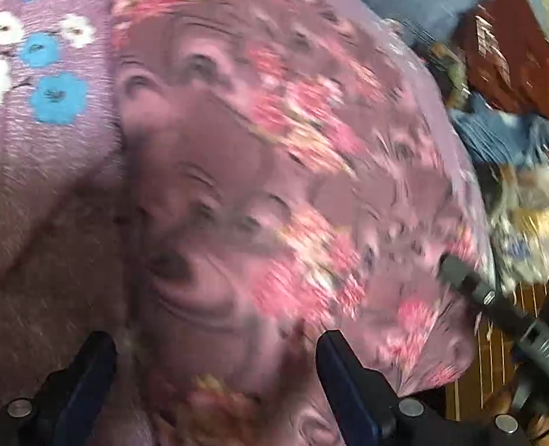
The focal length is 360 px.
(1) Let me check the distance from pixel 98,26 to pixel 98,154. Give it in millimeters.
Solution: 68 mm
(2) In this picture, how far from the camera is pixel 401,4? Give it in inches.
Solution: 19.4 in
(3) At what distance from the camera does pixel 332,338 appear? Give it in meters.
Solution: 0.106 m
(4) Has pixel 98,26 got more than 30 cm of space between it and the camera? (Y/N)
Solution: N
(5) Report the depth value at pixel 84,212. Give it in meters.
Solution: 0.116 m
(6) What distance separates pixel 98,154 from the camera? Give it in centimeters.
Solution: 12.6 cm
